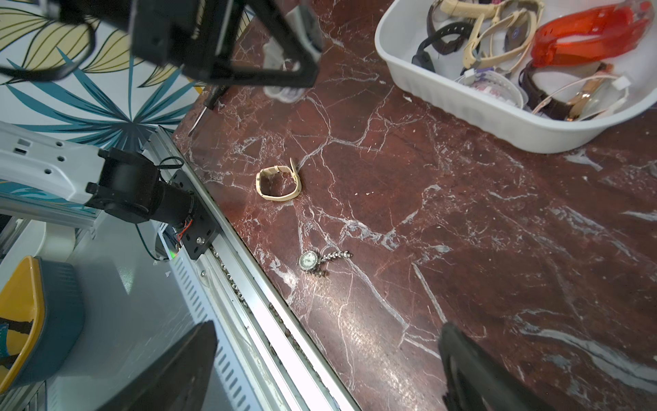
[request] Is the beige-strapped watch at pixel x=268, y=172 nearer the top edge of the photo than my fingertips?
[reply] yes
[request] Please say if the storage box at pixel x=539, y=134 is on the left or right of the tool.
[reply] right
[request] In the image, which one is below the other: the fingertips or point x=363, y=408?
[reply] point x=363, y=408
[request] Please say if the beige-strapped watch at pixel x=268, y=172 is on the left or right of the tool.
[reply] left
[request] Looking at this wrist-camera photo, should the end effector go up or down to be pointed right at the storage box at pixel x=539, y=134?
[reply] up
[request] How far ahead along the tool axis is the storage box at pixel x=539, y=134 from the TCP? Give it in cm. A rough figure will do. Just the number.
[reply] 13
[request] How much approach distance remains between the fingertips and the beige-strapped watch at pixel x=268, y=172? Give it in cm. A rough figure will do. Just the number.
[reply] 28
